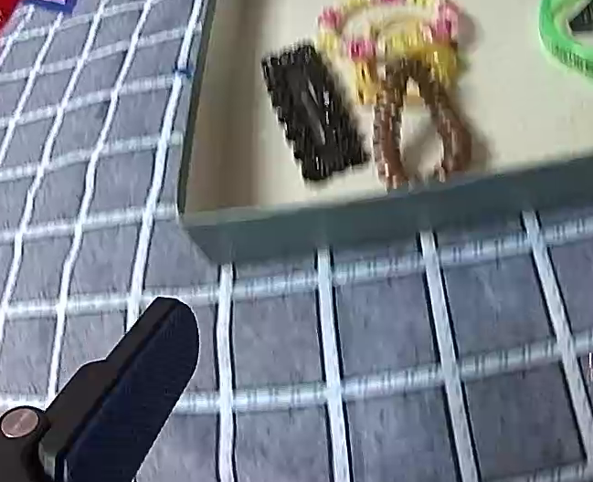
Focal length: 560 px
Let me check the distance from pixel (306, 131) to pixel (45, 136). In centimetres, please. A rough figure will do.
Answer: approx. 16 cm
Now determine: pixel (508, 264) or pixel (45, 136), which is farther from the camera?
Answer: pixel (45, 136)
Let me know the depth of pixel (578, 239). In centimetres, please. A rough figure will do.
Answer: approx. 19 cm
pixel (306, 131) or pixel (268, 14) nearer to camera
Answer: pixel (306, 131)
I want to know how far pixel (419, 455) is from the camera. In centimetres, please. A rough figure will do.
Answer: approx. 17 cm
Tell me how far into the scene pixel (316, 435) sits, measured from the camera. In centimetres, please. A rough figure will do.
Answer: approx. 18 cm
Give the 3D distance separating pixel (578, 239) and pixel (508, 264). In centimetres, please. A rough figure will do.
Answer: approx. 3 cm
Estimate how far pixel (268, 14) lies from pixel (316, 435) in the physical scene. In centimetres, please. A rough figure will do.
Answer: approx. 22 cm
